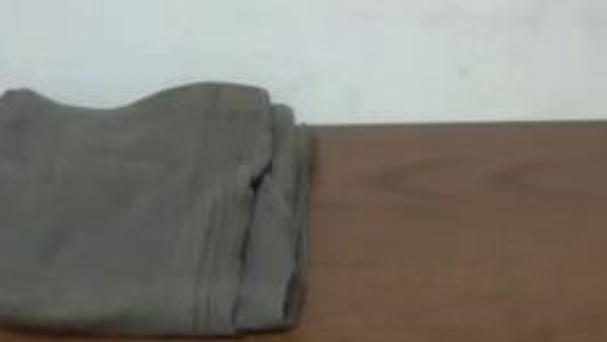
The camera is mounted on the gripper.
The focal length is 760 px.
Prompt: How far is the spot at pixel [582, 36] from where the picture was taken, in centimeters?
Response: approx. 56.0 cm

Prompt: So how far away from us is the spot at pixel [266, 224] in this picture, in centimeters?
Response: approx. 43.2 cm

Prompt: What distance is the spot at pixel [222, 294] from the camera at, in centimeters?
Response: approx. 38.1 cm

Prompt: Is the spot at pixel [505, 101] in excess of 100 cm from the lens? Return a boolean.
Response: false

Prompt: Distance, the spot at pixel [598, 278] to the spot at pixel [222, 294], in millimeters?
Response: approx. 204 mm

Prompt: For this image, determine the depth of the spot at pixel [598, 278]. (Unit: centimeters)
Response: approx. 40.1 cm

